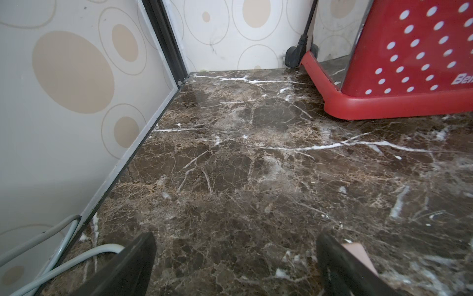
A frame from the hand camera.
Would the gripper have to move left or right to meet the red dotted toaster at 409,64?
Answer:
right
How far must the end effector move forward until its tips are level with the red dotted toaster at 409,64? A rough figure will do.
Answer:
13 cm
